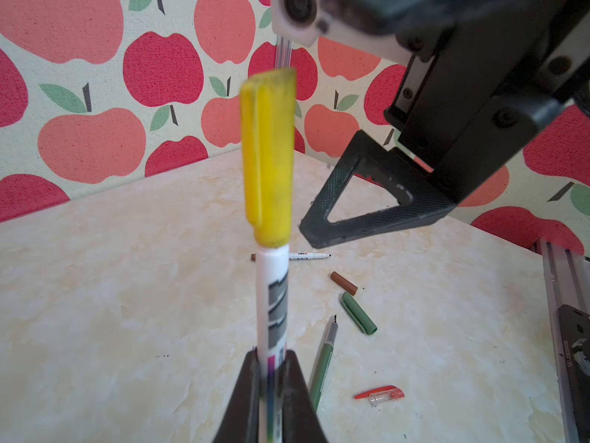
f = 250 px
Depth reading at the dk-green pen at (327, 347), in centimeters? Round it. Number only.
29

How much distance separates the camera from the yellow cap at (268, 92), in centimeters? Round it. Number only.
6

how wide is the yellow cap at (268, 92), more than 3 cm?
Nope.

